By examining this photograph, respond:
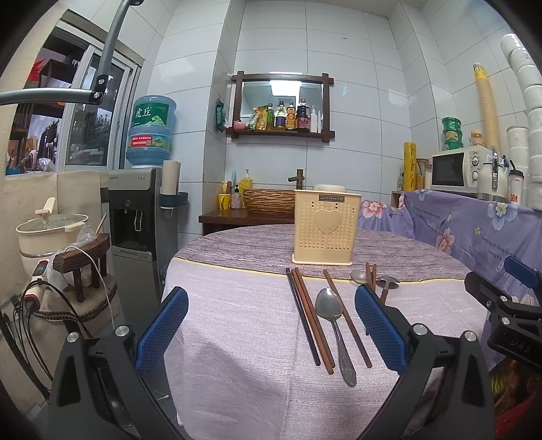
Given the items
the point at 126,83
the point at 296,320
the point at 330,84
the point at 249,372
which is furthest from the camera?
the point at 330,84

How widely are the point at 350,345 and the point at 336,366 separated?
1.45 inches

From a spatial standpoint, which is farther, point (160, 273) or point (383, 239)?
point (160, 273)

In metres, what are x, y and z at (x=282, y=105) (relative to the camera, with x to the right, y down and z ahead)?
(0.074, -0.858, 1.279)

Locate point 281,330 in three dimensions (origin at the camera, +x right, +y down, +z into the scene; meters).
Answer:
(0.012, 0.118, 0.216)

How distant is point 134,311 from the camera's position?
3.119 ft

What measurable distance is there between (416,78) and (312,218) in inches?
66.20

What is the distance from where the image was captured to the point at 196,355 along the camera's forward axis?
0.167 m

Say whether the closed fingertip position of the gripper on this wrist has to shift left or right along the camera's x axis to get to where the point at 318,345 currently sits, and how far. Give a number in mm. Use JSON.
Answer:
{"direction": "right", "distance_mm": 49}

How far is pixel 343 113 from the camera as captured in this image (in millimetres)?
1314

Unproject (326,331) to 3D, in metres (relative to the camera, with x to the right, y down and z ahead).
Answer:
(0.063, 0.121, 0.212)

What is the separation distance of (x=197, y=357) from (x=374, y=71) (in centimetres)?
198.8

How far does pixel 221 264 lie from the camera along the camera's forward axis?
1.350ft

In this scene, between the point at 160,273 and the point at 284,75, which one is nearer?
the point at 160,273

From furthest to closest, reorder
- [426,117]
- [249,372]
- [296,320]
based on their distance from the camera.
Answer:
[426,117], [296,320], [249,372]

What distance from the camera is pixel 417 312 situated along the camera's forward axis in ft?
0.737

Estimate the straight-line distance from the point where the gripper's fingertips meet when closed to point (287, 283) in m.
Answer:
0.218

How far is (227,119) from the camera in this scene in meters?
1.371

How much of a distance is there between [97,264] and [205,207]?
0.781 meters

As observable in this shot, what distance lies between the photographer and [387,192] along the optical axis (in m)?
1.394

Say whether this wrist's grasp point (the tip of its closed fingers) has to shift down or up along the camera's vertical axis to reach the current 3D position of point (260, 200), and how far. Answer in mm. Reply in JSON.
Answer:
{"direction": "up", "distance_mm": 171}

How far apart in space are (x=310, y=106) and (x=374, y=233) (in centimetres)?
110.3

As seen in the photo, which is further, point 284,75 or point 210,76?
point 284,75

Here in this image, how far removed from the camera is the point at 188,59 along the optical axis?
93.8 centimetres

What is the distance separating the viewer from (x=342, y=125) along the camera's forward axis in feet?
4.372

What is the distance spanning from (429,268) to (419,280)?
0.289 ft

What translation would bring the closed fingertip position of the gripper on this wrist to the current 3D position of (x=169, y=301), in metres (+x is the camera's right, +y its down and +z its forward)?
(-0.048, 0.001, -0.045)
